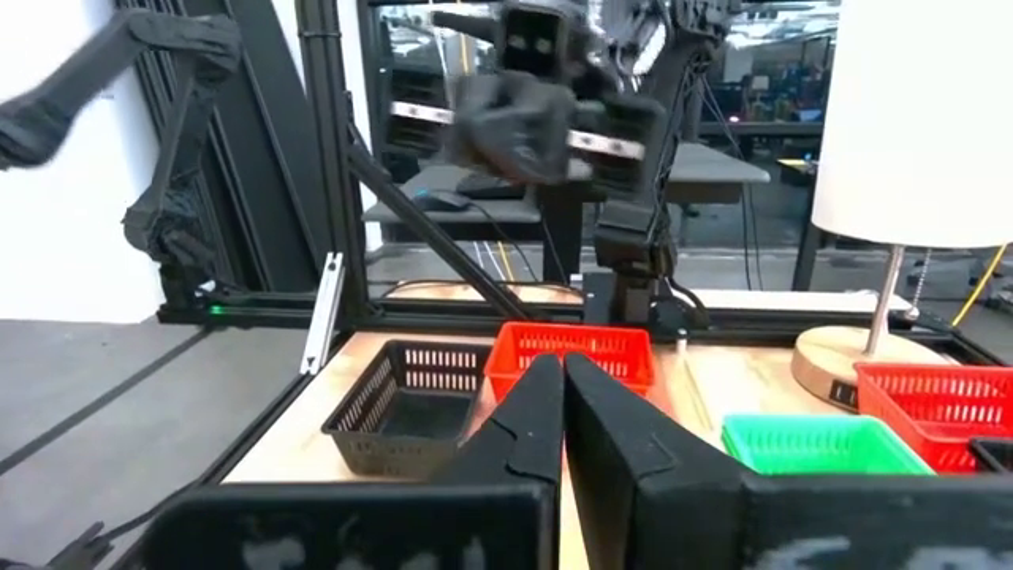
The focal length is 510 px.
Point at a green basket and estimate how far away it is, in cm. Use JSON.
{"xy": [782, 444], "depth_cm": 36.9}
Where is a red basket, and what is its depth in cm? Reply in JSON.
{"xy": [944, 404], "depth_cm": 46.8}
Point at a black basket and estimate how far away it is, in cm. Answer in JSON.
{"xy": [420, 371], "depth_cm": 53.4}
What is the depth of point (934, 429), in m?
0.458
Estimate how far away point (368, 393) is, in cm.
47.0
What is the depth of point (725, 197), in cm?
100.7
